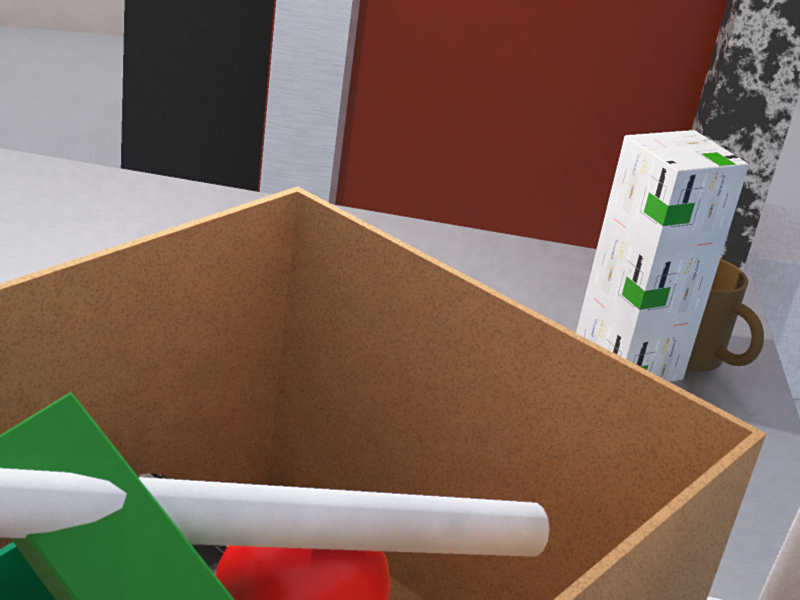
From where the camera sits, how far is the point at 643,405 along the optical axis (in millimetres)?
571

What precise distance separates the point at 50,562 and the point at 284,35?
152.4cm

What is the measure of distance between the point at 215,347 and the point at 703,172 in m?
0.395

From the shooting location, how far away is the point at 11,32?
3523mm

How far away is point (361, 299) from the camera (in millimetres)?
679

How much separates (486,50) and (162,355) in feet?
4.622

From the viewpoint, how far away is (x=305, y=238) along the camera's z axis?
694mm

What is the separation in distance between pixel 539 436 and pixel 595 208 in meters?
1.507

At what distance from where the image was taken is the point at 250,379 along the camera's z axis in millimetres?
729

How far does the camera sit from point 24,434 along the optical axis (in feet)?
1.476

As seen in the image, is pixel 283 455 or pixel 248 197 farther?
pixel 248 197

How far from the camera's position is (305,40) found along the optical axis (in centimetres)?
186.6

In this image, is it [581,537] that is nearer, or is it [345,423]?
[581,537]

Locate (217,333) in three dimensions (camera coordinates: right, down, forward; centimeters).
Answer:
(-10.5, 1.9, 68.6)

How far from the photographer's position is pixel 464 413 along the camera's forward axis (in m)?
0.652

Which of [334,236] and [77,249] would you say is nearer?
[334,236]

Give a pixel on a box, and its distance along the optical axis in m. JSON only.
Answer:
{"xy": [660, 248], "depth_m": 0.895}

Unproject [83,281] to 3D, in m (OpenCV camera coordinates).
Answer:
(-0.156, -0.009, 0.590)
